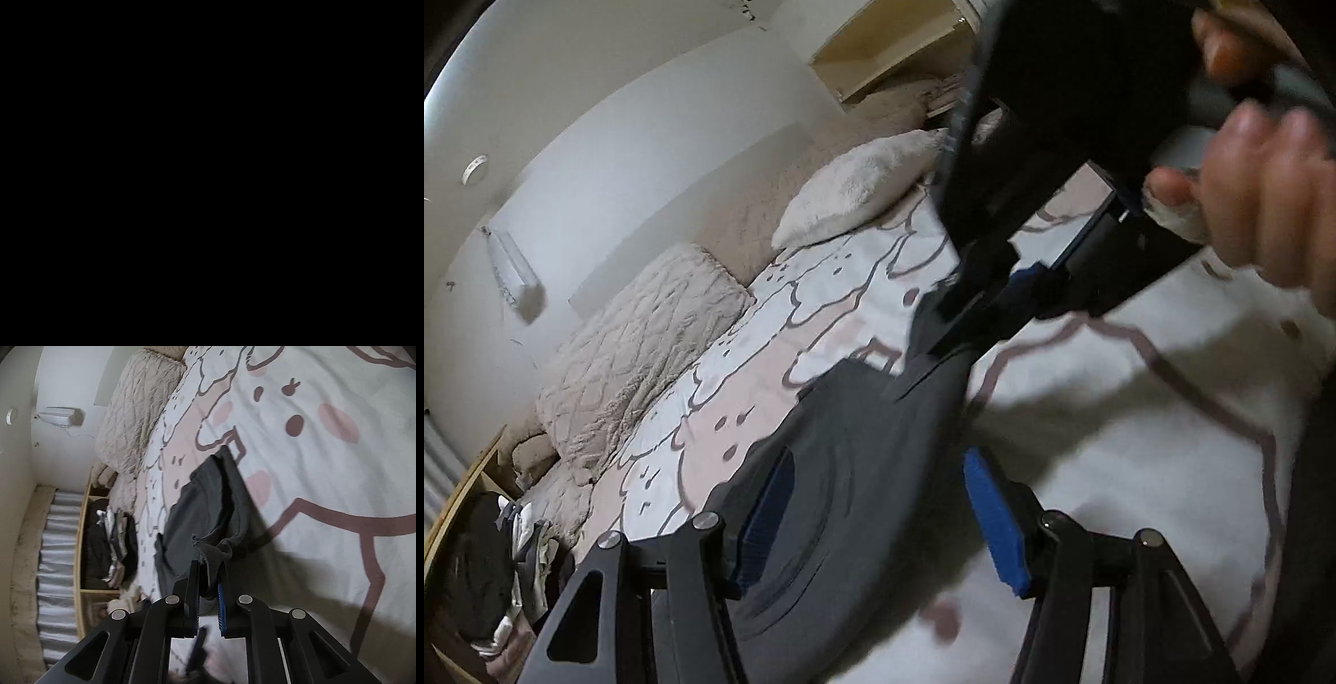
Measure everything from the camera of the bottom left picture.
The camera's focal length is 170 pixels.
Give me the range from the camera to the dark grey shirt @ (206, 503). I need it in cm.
The depth is 25.3 cm.
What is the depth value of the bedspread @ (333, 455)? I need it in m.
Estimated at 0.104 m.
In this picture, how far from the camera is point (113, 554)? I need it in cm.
It's about 60.8 cm away.
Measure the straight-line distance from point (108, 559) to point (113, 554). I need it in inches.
Somewhere around 1.3 in.
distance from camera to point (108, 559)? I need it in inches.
23.4 in or so.
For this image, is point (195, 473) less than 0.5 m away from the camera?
yes
